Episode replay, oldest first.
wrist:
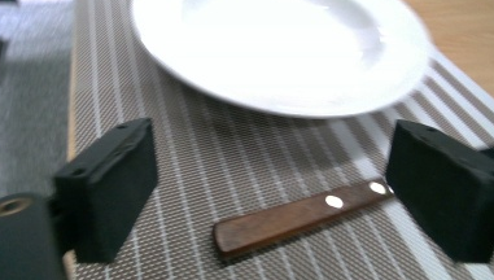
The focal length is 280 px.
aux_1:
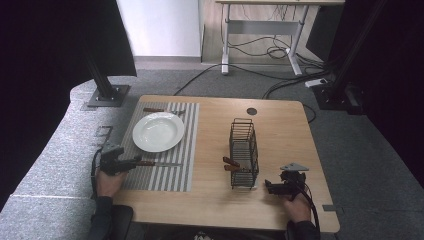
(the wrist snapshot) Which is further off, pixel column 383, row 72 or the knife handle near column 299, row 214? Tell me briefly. Pixel column 383, row 72.
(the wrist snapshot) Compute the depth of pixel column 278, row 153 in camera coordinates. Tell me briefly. Approximately 169 mm.
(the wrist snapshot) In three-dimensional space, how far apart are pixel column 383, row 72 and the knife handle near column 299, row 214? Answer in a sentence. That's roughly 112 mm.
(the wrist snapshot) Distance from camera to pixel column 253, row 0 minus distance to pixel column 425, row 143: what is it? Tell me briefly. Looks like 170 mm.
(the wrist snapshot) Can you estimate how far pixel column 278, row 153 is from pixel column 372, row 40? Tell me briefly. Approximately 124 mm.
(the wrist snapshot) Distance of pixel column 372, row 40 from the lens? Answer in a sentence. It's about 213 mm away.
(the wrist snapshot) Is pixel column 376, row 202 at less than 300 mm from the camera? yes
